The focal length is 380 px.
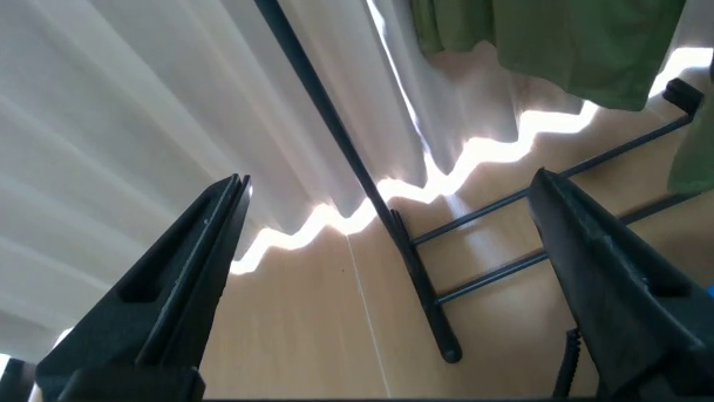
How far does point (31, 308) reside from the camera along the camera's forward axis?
40.95 inches

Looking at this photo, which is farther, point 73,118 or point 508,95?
point 508,95

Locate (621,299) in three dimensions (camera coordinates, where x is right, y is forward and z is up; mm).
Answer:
(77, 109, -29)

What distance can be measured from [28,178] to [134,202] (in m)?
0.188

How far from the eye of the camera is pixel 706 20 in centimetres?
83.8

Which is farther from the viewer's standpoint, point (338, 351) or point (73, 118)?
point (338, 351)

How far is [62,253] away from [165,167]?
14.72 inches

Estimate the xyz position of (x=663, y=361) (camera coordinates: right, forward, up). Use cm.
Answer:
(7.8, 9.5, -4.1)

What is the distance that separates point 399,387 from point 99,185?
75.8 cm

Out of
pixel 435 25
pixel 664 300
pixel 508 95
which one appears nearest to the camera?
pixel 664 300

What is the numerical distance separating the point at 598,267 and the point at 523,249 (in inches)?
30.38

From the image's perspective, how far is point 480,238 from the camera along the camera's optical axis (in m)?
0.884

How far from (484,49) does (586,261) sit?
0.720 meters

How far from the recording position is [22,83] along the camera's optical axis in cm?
62.7

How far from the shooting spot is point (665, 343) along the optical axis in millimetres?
94

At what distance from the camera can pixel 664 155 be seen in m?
0.817

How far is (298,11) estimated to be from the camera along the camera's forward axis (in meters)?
0.664

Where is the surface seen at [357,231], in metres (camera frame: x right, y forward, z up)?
(0.000, 1.038, -0.082)

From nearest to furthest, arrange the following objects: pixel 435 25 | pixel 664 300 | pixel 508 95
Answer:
1. pixel 664 300
2. pixel 435 25
3. pixel 508 95

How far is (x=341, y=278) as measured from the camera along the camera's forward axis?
0.975 m

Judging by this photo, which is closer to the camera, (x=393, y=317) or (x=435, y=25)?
(x=435, y=25)

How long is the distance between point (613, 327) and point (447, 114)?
2.636ft

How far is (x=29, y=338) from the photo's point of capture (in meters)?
1.103
